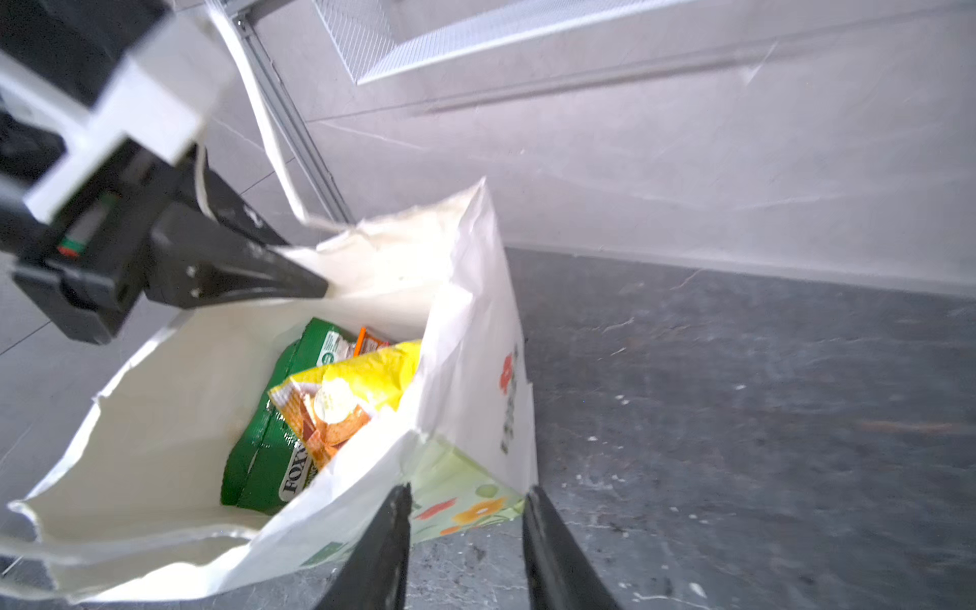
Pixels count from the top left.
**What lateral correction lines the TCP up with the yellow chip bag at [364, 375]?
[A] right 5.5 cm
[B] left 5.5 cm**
[B]

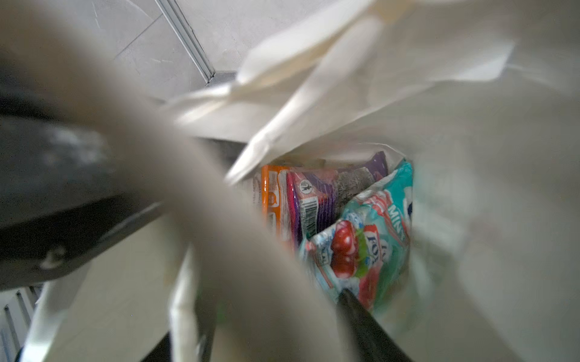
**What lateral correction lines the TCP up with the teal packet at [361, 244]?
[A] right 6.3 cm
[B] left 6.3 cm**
[A]

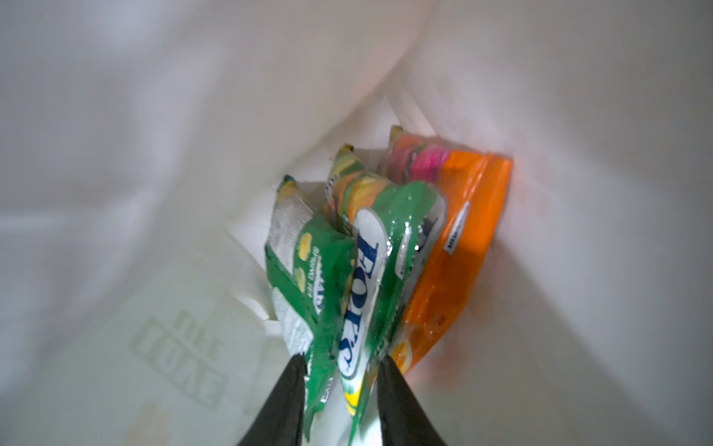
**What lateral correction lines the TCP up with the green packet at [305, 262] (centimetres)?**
left 1.7 cm

